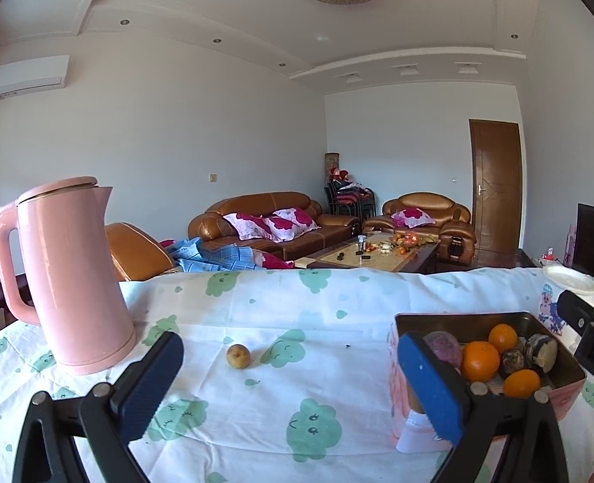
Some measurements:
- What depth would a depth sensor at the camera report for the small yellow fruit located at (238, 356) (m)? Format: JSON
- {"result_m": 0.25}
- Depth to the surface at (280, 377), please. Give it in m. Format: JSON
- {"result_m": 0.24}
- Say which is nearer to the lens: the surface at (481, 172) or the surface at (145, 261). Format: JSON
- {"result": "surface at (145, 261)"}
